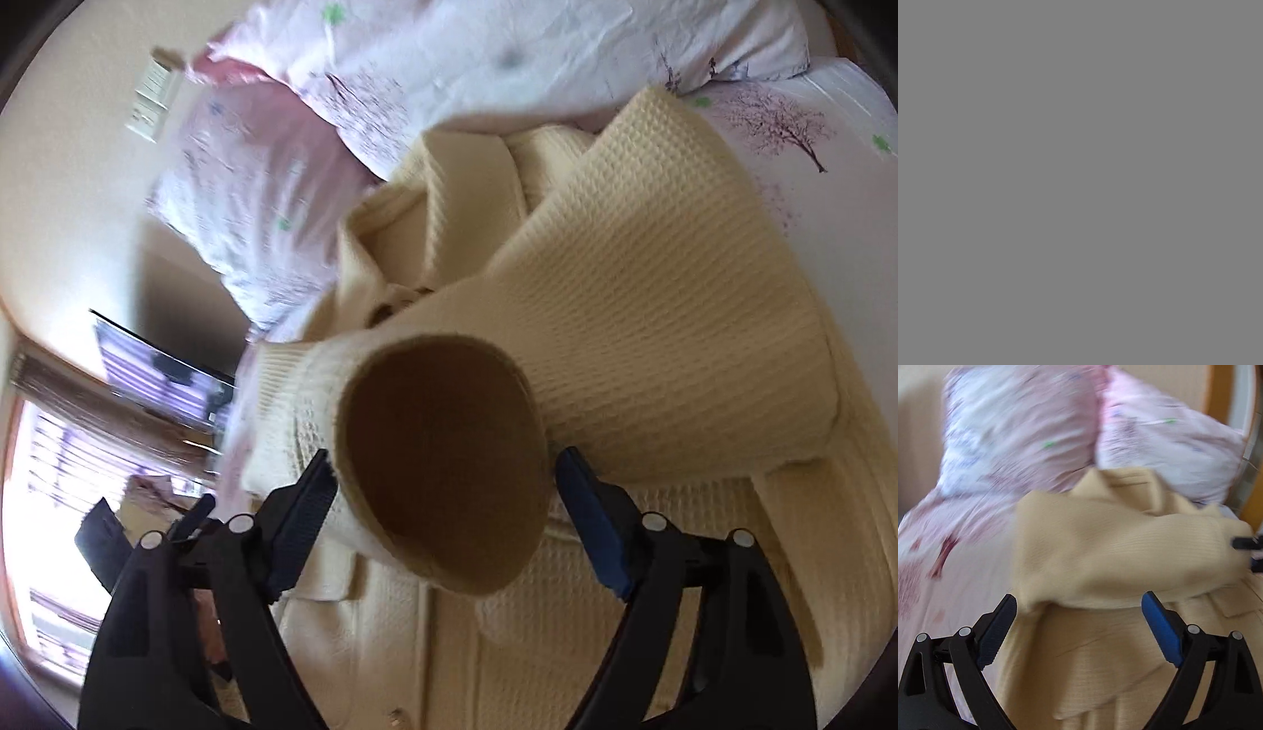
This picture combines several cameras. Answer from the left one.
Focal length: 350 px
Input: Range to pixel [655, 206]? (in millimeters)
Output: about 116 mm
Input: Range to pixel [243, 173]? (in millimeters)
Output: about 342 mm
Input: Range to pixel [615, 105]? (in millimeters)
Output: about 201 mm
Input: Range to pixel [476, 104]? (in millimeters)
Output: about 228 mm
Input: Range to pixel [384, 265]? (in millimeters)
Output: about 328 mm
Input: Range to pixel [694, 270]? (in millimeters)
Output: about 105 mm
